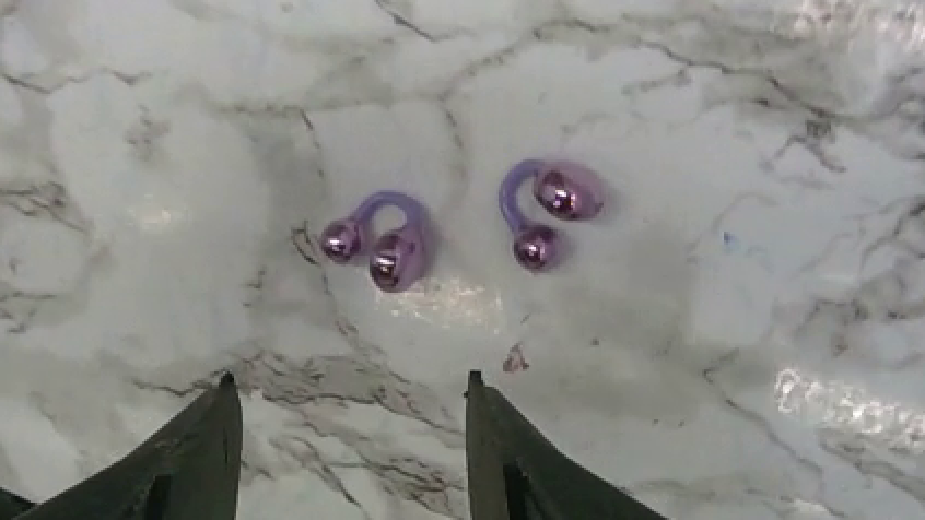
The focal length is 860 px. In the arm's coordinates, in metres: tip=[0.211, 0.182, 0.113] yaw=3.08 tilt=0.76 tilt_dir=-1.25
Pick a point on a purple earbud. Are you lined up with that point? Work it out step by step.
Purple earbud: at (396, 254)
Where the gripper would land if lowered vertically: (481, 309)
Offset right in the picture ≈ -0.019 m
Offset up in the picture ≈ 0.017 m
Picture right, in the arm's axes = (cos(yaw), sin(yaw)) = (cos(3.08), sin(3.08)) = (-0.998, 0.062)
Picture up, in the arm's axes = (-sin(yaw), cos(yaw)) = (-0.062, -0.998)
Move = offset right × picture right + offset up × picture up = -0.019 × (-0.998, 0.062) + 0.017 × (-0.062, -0.998) = (0.018, -0.018) m
New position = tip + move = (0.211, 0.182) + (0.018, -0.018) = (0.229, 0.164) m
Length of the move = √(0.018² + (-0.018)²) = 0.025 m
Lined up (within 0.02 m)? 0.025 ≥ 0.02, so no
